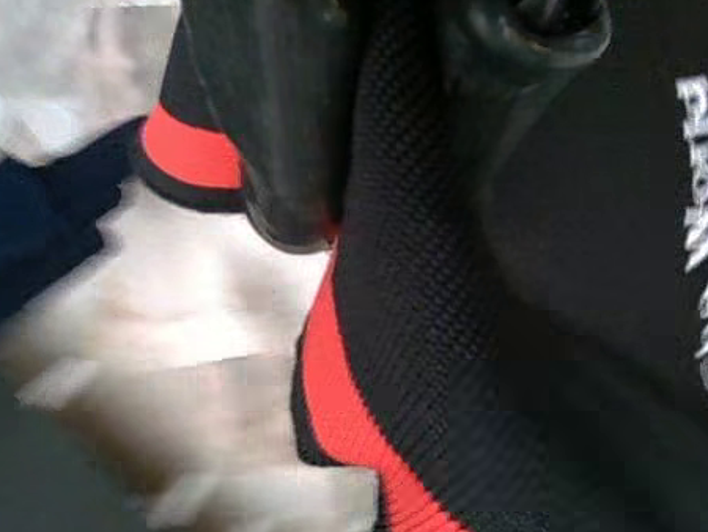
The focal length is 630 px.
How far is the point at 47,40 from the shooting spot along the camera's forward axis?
1012 mm

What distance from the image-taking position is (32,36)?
1.019 metres

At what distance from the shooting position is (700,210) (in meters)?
0.238

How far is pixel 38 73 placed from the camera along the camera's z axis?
1.047 m

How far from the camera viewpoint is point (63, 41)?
3.291 feet

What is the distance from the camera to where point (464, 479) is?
0.065 metres

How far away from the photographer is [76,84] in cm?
103.2
